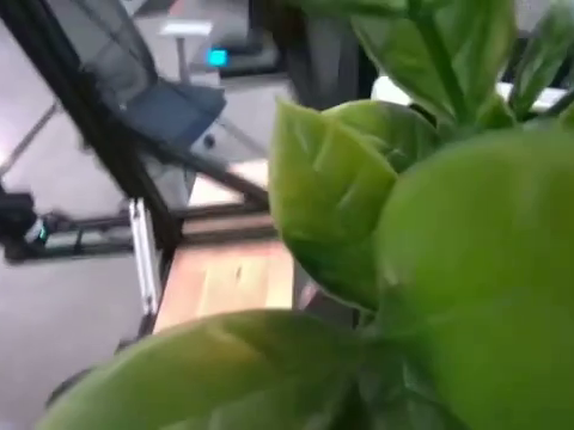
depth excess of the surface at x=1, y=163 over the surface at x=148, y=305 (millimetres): 2016
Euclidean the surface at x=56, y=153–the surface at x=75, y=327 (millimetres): 1375
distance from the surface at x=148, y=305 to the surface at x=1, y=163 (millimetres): 2612
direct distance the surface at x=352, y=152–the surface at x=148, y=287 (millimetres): 515
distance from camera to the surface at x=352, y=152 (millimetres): 82
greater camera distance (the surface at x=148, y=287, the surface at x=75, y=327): surface at x=75, y=327
